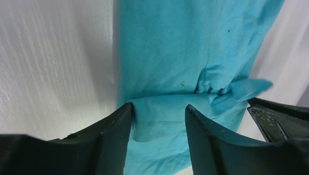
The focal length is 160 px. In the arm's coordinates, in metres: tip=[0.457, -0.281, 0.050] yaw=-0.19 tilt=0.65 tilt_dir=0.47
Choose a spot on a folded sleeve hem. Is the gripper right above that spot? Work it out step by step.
Folded sleeve hem: pixel (160, 120)
Where the gripper would land: (152, 103)
Gap right in the picture ≈ 0.006 m
Gap up in the picture ≈ -0.020 m
Picture right, in the arm's axes = (cos(yaw), sin(yaw)) = (cos(-0.19), sin(-0.19)) = (0.982, -0.189)
Picture up, in the arm's axes = (-sin(yaw), cos(yaw)) = (0.189, 0.982)
Move = gap right × picture right + gap up × picture up = 0.006 × (0.982, -0.189) + (-0.020) × (0.189, 0.982) = (0.002, -0.021) m
New position = tip + move = (0.457, -0.281) + (0.002, -0.021) = (0.459, -0.302) m
Distance to move = √(0.002² + (-0.021)²) = 0.021 m
Lined up (within 0.02 m)? 0.021 ≥ 0.02, so no
